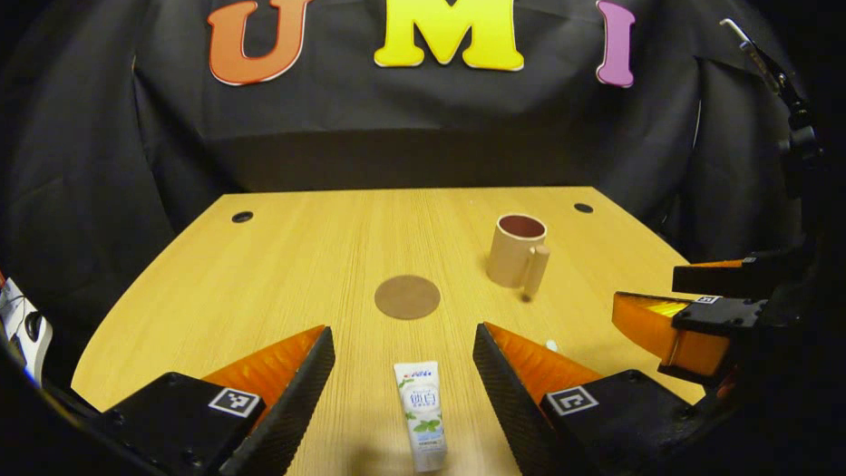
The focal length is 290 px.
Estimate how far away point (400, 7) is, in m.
0.483
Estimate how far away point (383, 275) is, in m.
0.419
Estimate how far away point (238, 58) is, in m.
0.497
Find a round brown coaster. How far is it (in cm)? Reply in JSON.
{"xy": [406, 296], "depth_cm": 37.6}
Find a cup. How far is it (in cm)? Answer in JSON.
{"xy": [518, 249], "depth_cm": 35.9}
